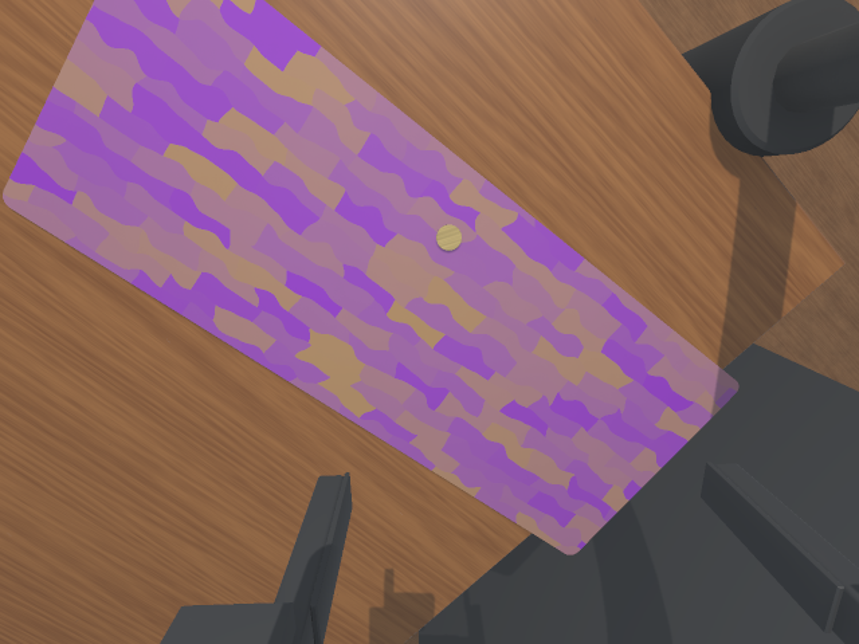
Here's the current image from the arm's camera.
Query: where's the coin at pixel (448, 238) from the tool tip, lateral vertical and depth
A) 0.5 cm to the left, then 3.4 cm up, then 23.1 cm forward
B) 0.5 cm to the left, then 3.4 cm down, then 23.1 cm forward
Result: A) 0.5 cm to the left, then 3.4 cm up, then 23.1 cm forward
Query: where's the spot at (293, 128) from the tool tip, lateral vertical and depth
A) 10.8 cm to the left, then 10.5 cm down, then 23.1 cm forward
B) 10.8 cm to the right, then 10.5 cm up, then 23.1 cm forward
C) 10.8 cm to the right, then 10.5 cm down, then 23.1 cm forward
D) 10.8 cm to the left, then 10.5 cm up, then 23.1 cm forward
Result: D) 10.8 cm to the left, then 10.5 cm up, then 23.1 cm forward
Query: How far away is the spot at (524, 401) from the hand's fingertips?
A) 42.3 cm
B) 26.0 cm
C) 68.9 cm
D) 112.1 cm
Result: B) 26.0 cm
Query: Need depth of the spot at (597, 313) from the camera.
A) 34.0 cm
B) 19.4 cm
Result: A) 34.0 cm
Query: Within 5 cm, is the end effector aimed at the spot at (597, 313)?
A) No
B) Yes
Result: A) No
